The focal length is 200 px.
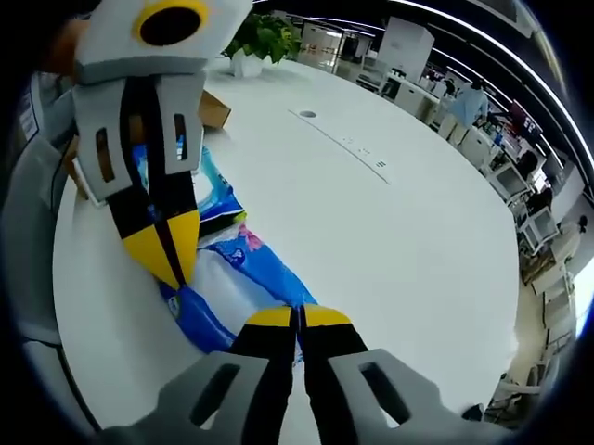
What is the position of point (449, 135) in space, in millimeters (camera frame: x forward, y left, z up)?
(1711, -1877, 1029)

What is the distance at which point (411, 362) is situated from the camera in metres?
0.14

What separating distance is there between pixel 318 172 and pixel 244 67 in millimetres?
628

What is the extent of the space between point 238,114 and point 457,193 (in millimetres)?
537

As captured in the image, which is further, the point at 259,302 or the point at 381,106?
the point at 381,106

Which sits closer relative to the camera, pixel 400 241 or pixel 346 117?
pixel 400 241

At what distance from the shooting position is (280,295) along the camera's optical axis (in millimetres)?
122

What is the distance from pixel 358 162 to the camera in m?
0.32

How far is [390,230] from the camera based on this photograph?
9.58 inches

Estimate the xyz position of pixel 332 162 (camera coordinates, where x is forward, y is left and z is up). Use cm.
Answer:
(30.8, -5.7, 9.2)

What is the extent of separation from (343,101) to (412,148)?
0.27 meters

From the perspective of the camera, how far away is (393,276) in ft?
0.66

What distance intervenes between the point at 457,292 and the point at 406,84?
3.04m

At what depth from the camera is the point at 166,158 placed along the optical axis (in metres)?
0.08

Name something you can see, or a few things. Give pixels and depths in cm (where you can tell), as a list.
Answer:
- socket strip [360,155]: 34.0 cm
- potted plant [263,39]
- brown cardboard box [213,109]: 26.3 cm

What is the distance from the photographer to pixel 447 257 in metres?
0.23

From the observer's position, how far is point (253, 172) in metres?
0.26

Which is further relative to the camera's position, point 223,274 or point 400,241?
point 400,241
